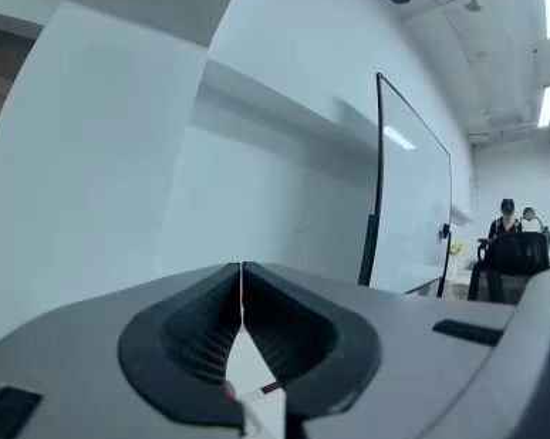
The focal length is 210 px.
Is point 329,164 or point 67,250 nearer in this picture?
point 67,250

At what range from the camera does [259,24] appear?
525 millimetres

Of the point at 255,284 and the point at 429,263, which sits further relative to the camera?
the point at 429,263

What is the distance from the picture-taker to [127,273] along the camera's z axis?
0.40 metres

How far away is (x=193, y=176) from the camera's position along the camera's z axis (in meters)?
0.63

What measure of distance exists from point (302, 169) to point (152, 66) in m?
0.68

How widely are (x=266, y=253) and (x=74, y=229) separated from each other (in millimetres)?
628

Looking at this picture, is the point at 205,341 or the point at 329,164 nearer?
the point at 205,341

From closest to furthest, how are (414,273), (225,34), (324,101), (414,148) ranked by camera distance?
(225,34), (324,101), (414,148), (414,273)

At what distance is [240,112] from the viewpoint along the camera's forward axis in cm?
68.8

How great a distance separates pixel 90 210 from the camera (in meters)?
0.34

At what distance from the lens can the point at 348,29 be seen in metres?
0.84

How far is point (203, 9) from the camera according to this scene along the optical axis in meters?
0.33

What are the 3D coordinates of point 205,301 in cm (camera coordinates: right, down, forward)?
(-2.5, 3.2, 7.9)

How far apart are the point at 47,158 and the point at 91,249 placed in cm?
20.5

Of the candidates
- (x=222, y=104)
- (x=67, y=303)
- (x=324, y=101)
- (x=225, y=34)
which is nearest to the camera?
(x=67, y=303)

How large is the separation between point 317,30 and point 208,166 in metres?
0.77

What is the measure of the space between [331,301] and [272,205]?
0.75m

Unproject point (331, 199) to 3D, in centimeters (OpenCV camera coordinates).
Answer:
(27.0, -8.8, 102.1)

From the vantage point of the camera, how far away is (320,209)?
0.98 m

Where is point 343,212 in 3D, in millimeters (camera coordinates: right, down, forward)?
(342, -28, 1086)

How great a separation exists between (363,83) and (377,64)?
0.954 ft

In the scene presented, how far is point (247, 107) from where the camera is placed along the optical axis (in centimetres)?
69.6
